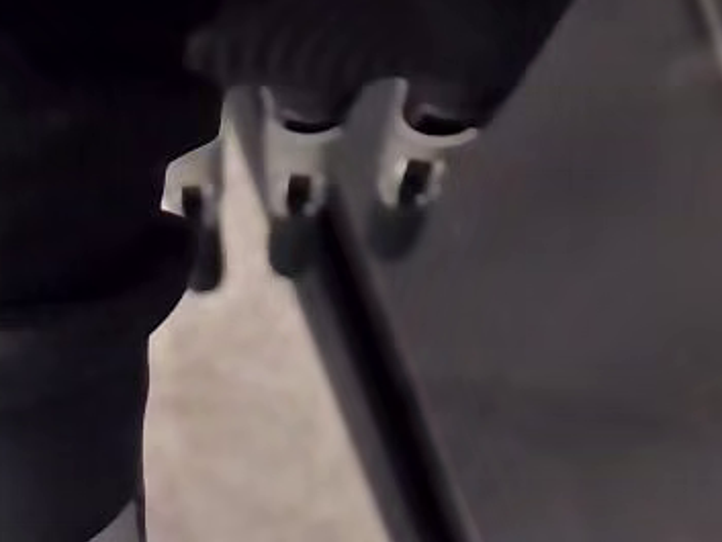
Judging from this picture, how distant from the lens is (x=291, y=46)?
73mm

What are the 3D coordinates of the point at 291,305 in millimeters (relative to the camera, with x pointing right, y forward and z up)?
(-30, 266, -15)

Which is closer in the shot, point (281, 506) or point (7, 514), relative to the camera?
point (7, 514)

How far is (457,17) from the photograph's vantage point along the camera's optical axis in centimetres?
7.9

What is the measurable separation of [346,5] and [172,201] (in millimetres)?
78

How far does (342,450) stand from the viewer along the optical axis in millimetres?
266

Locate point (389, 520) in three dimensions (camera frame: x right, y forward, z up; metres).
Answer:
(0.013, 0.272, -0.112)

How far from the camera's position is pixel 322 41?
74mm

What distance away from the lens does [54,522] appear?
5.5 cm

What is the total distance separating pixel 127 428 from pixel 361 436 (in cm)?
22.0

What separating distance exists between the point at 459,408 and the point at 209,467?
0.130 m

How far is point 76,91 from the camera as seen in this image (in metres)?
0.044

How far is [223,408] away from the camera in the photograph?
0.786 ft

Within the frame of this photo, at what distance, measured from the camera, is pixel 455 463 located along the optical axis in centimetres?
29.9

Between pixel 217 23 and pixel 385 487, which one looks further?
pixel 385 487

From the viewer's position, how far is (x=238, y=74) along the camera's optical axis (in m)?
0.074

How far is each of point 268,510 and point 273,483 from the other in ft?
0.036

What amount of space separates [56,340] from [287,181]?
116 mm

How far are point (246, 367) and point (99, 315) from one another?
0.661ft

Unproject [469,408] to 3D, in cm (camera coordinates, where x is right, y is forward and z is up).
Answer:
(5.2, 31.1, -6.8)
